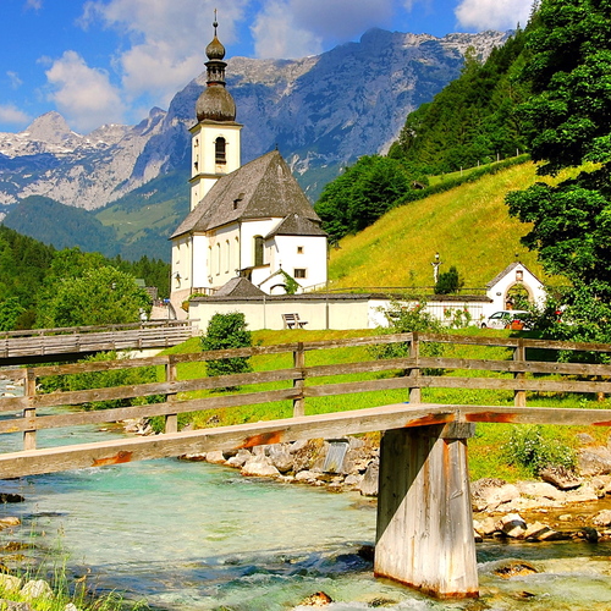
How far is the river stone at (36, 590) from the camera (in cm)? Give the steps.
Edge pixels: (19, 593), (52, 590)
Actual span ≈ 40.4 cm
Apparent span = √((52 - 19)² + (593 - 590)²) = 33 px
Focal length ≈ 850 px
Depth = focal length · actual span / apparent span = 850 · 40.4 / 33 = 1040.6 cm
